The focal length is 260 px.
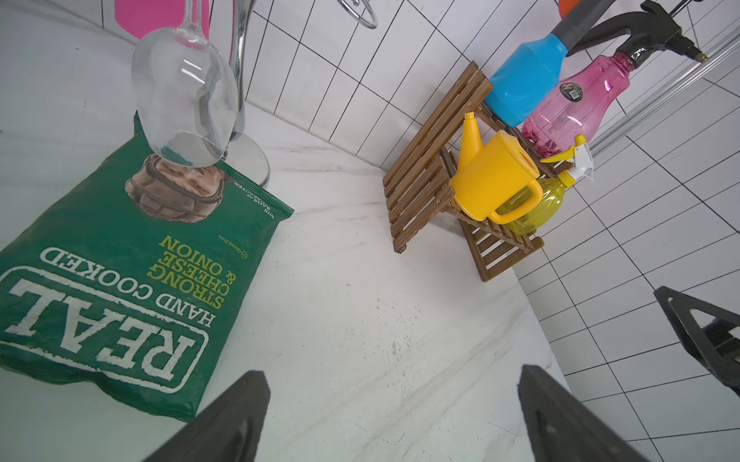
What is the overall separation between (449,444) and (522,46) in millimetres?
578

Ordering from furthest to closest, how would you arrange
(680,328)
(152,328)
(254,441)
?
(680,328)
(152,328)
(254,441)

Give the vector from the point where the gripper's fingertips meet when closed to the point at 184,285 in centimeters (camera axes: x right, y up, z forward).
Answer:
(-18.2, 0.5, 14.1)

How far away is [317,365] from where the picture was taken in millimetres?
310

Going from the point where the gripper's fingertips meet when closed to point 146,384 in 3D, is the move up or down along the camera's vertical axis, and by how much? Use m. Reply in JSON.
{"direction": "down", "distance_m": 0.064}

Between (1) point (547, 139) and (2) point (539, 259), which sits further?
(2) point (539, 259)

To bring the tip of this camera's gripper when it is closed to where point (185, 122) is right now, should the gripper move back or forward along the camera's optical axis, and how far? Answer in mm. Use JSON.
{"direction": "forward", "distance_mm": 111}

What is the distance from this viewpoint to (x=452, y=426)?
0.38m

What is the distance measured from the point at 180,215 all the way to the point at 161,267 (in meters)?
0.05

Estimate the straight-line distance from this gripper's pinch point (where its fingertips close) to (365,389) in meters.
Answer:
0.27

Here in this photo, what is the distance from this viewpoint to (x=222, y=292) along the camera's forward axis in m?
0.26

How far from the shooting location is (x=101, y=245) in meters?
0.21

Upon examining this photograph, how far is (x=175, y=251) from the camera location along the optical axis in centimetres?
23.9

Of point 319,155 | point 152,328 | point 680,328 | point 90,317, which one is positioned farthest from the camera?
point 319,155

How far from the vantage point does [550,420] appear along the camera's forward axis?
7.5cm

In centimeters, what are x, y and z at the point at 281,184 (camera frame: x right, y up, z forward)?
(-16.7, 7.4, 42.7)

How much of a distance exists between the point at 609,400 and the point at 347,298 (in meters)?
0.67

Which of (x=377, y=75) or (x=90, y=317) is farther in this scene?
(x=377, y=75)

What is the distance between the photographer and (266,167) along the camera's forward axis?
41.0 centimetres

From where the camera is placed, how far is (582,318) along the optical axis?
0.67 m

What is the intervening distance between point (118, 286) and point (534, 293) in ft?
2.88

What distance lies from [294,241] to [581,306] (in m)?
0.73

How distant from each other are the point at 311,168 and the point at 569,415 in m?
0.49

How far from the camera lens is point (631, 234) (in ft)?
2.07

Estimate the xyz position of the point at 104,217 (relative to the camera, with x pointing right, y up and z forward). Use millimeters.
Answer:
(-232, 11, 215)

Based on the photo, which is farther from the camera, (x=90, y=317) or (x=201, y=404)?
(x=201, y=404)

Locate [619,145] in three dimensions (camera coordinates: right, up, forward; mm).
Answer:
(636, 221, 699)
